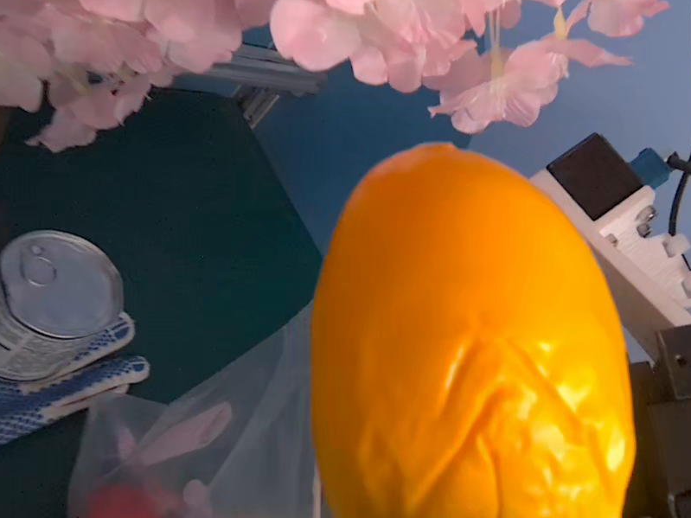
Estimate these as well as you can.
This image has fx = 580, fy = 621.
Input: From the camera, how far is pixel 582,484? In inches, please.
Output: 2.8 inches
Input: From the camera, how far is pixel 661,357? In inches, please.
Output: 5.8 inches
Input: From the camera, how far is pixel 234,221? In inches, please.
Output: 24.7 inches
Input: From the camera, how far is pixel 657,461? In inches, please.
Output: 5.5 inches
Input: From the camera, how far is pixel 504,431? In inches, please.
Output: 2.8 inches
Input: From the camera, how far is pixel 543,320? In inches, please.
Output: 2.9 inches
